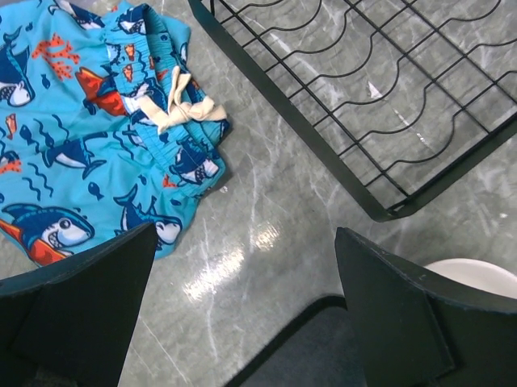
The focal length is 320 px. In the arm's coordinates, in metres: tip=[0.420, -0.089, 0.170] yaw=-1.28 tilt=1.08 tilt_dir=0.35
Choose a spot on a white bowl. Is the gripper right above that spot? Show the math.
White bowl: at (480, 274)
Where the gripper would land: (270, 245)
Offset right in the picture ≈ 0.158 m
Offset up in the picture ≈ -0.022 m
Picture right, in the arm's axes = (cos(yaw), sin(yaw)) = (cos(-1.28), sin(-1.28)) = (0.287, -0.958)
Picture up, in the arm's axes = (-sin(yaw), cos(yaw)) = (0.958, 0.287)
Move = offset right × picture right + offset up × picture up = 0.158 × (0.287, -0.958) + (-0.022) × (0.958, 0.287) = (0.024, -0.158) m
Goal = tip + move = (0.420, -0.089) + (0.024, -0.158) = (0.444, -0.247) m
Length of the move = √(0.024² + (-0.158)²) = 0.160 m
Lined up (within 0.02 m)? 0.160 ≥ 0.02, so no
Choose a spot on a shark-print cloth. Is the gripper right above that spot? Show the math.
Shark-print cloth: at (90, 171)
Where the gripper would land: (270, 245)
Offset right in the picture ≈ -0.164 m
Offset up in the picture ≈ 0.065 m
Picture right, in the arm's axes = (cos(yaw), sin(yaw)) = (cos(-1.28), sin(-1.28)) = (0.287, -0.958)
Picture up, in the arm's axes = (-sin(yaw), cos(yaw)) = (0.958, 0.287)
Move = offset right × picture right + offset up × picture up = -0.164 × (0.287, -0.958) + 0.065 × (0.958, 0.287) = (0.015, 0.176) m
Goal = tip + move = (0.420, -0.089) + (0.015, 0.176) = (0.435, 0.087) m
Length of the move = √(0.015² + 0.176²) = 0.177 m
Lined up (within 0.02 m)? 0.177 ≥ 0.02, so no
